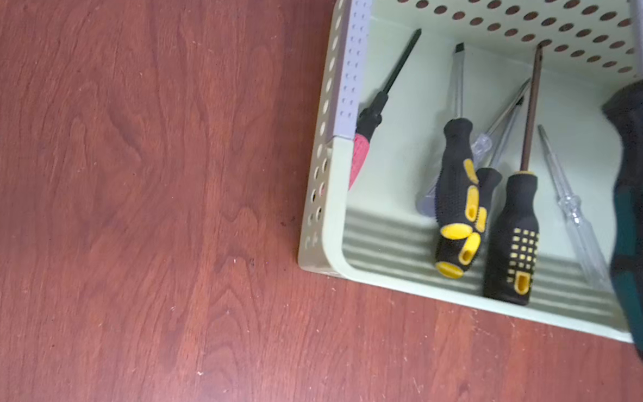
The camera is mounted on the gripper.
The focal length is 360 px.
(1) Where along the depth axis is the spot at (113, 124), counting from the camera? Answer in m. No need to be exact.
Solution: 0.23
(2) In this image, is the spot at (495, 123) over 0.81 meters away from the camera? True or false?
Solution: false
(3) i need the depth for the spot at (79, 183)
Answer in m. No need to be exact.
Solution: 0.22
(4) How much is the distance from the spot at (495, 123) to the spot at (485, 80)? Answer in m. No need to be exact.
Solution: 0.03
